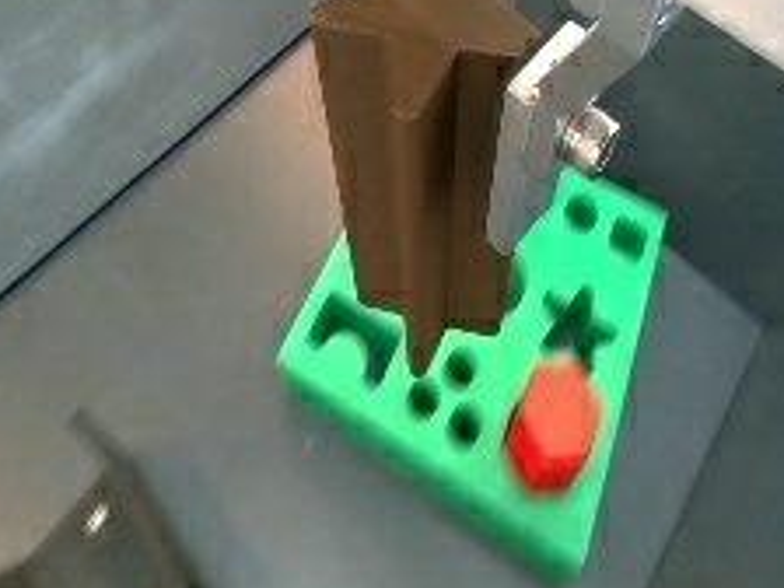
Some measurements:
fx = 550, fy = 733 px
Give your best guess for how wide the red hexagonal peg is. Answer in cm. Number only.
4.6
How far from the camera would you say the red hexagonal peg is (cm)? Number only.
31.8
